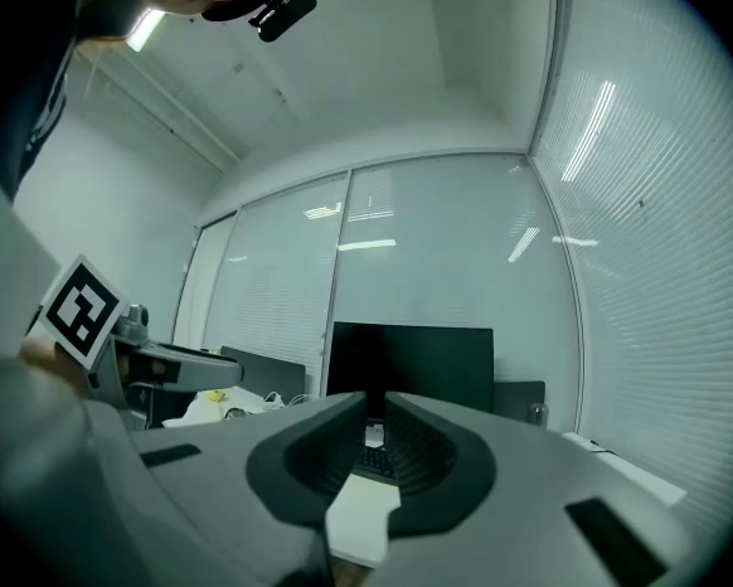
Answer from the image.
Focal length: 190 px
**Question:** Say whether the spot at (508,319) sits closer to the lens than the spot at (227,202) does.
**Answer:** yes

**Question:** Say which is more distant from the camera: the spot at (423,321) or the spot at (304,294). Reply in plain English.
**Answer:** The spot at (304,294).

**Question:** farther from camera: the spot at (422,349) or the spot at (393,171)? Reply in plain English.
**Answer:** The spot at (393,171), by depth.

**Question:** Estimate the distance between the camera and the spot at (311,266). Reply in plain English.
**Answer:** The camera is 44.2 inches from the spot at (311,266).

